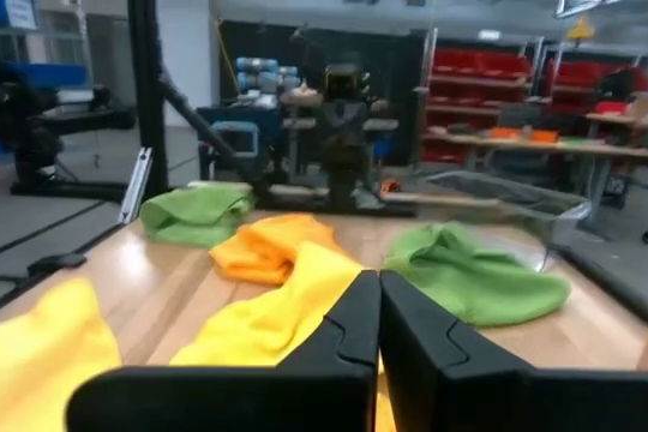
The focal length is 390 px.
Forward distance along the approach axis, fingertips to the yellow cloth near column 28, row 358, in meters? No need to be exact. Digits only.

0.12

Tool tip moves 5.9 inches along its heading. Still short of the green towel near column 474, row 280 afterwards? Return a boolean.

true

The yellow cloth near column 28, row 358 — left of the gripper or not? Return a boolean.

true

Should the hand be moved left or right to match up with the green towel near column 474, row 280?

right

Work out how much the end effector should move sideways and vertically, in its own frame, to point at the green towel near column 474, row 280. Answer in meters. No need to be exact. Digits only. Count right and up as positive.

0.15, -0.19

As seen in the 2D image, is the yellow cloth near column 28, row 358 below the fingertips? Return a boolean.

true

